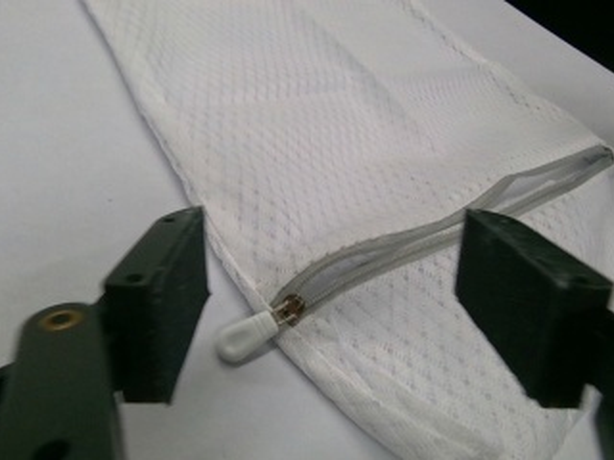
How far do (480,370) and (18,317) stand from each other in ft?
0.49

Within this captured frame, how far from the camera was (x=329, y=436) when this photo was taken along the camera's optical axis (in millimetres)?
127

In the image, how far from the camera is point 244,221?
162 mm

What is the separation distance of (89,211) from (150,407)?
0.07m

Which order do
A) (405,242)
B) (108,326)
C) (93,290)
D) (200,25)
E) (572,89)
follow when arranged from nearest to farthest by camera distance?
(108,326), (93,290), (405,242), (200,25), (572,89)

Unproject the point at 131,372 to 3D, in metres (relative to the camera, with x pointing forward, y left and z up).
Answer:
(0.067, 0.029, -0.024)

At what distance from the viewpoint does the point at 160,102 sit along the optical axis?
0.19 metres

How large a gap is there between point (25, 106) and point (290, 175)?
0.367 ft

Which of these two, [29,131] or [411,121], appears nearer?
[29,131]

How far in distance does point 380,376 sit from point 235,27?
0.22m

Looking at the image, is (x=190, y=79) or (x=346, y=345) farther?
(x=190, y=79)

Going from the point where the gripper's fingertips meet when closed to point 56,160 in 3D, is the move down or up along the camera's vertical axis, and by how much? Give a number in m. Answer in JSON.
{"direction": "up", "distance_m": 0.033}

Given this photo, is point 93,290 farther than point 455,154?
No

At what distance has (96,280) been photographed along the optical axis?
0.427ft

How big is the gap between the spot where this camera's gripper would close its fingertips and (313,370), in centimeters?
4.5

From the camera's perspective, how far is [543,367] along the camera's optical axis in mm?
74

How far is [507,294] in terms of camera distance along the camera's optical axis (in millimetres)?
85

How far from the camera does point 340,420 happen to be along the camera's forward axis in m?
0.13

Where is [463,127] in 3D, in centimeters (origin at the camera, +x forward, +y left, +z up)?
(27.0, -10.0, 6.6)

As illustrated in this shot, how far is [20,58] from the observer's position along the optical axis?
177mm

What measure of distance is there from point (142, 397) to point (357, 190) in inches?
5.66

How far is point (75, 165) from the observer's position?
6.03 inches

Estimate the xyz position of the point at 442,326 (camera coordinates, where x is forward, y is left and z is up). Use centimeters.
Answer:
(15.6, -5.0, -3.6)

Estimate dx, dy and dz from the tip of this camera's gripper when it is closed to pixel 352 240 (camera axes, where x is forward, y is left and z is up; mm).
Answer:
(57, -12, 2)

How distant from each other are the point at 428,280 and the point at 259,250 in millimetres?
68

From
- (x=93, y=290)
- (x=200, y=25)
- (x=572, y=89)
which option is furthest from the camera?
(x=572, y=89)

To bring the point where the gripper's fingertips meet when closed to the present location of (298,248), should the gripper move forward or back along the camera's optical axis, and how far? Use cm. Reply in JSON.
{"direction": "forward", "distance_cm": 4.7}
